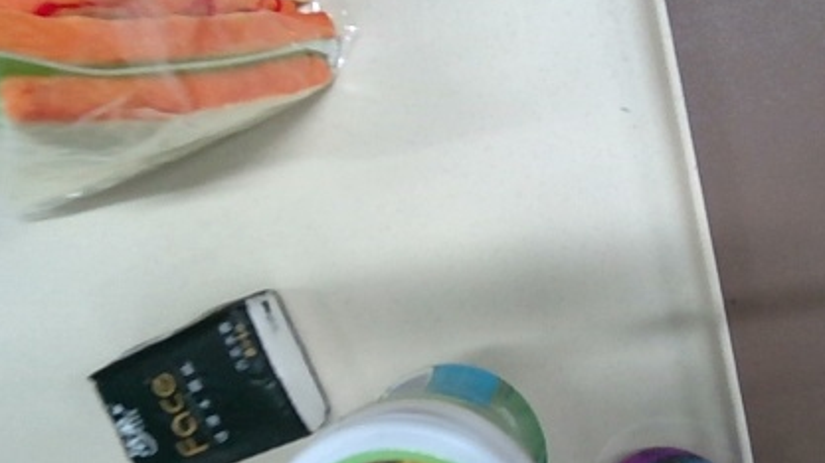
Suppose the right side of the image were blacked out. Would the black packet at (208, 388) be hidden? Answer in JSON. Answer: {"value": "no"}
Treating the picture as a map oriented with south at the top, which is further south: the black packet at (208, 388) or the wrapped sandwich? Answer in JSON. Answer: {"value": "the wrapped sandwich"}
